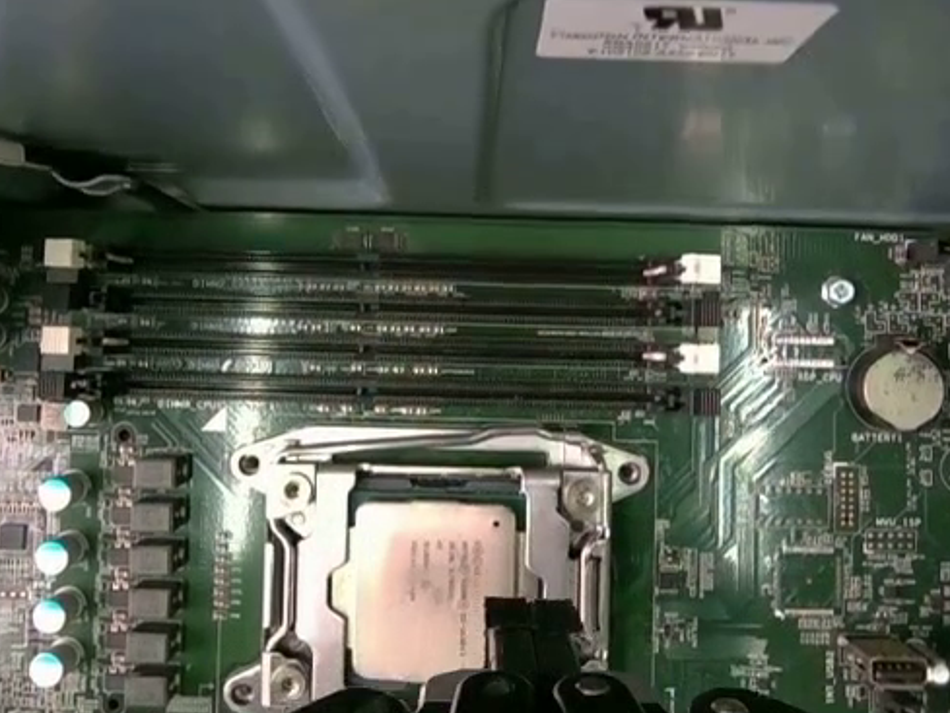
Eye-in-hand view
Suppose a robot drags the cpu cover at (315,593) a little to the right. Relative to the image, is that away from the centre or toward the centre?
toward the centre
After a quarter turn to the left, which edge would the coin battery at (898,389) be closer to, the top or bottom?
top
